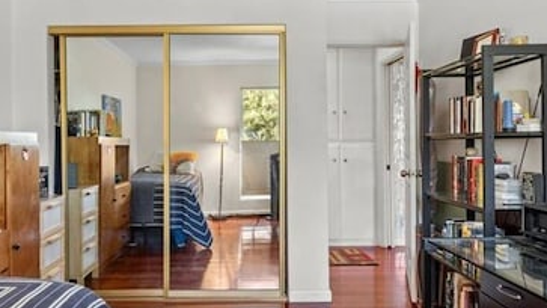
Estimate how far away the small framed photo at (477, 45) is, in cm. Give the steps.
Endpoints: (460, 50), (501, 36)
True span ≈ 27.7 cm
Span in pixels = √((501 - 460)² + (50 - 36)²) = 43 px
Focal length ≈ 480 px
Depth = focal length × true span / span in pixels = 480 × 27.7 / 43 = 309.2 cm
